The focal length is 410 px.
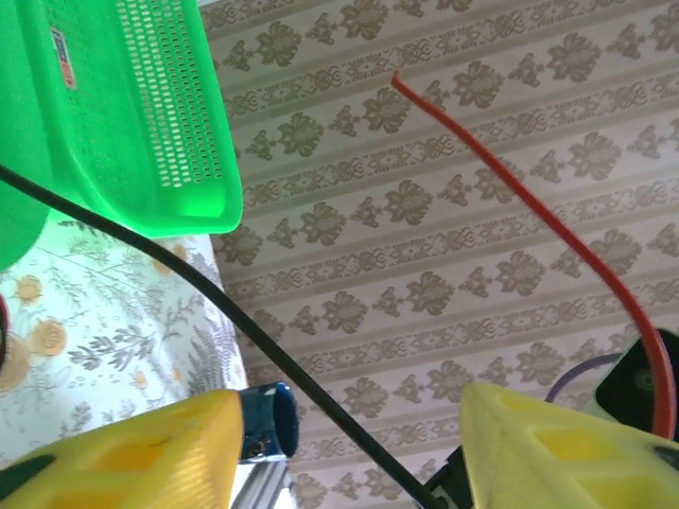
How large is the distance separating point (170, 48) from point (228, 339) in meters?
0.378

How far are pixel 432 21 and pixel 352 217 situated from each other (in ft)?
1.005

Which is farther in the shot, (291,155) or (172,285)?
(291,155)

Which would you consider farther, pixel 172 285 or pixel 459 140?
pixel 459 140

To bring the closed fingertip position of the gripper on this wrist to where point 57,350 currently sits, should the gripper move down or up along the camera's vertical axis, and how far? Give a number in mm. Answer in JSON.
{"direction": "down", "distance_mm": 37}

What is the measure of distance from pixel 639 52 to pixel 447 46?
0.260 meters

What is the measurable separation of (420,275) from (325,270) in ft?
0.478

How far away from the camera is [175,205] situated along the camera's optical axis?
18.53 inches

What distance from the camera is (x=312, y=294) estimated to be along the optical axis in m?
0.647

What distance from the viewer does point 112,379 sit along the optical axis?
0.354 metres

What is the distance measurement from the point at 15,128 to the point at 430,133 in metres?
0.510

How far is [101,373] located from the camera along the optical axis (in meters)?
0.343

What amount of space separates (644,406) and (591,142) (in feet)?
1.758

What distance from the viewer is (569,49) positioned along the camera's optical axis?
574 mm

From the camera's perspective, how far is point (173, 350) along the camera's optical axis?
450 millimetres

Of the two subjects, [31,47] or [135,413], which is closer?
[31,47]

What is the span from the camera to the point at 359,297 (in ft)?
2.094

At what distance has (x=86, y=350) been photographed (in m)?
0.333

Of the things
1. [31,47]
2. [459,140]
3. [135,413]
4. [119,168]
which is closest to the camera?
[31,47]

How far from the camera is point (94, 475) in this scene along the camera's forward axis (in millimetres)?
60

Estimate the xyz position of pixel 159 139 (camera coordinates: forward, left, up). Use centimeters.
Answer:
(47.6, 21.3, 13.4)

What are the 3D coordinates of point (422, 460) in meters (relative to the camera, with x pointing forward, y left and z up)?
(0.646, -0.125, -0.323)

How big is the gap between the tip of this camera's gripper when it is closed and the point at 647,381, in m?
0.129

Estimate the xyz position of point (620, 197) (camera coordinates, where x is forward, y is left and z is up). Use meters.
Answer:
(0.582, -0.394, 0.082)

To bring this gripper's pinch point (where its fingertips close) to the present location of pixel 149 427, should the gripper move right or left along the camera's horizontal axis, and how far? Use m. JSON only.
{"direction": "left", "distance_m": 0.037}

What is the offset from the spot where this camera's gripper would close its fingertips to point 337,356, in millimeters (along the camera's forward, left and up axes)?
(556, 10, -125)

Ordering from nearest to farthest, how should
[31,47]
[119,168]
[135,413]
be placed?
[31,47] → [135,413] → [119,168]
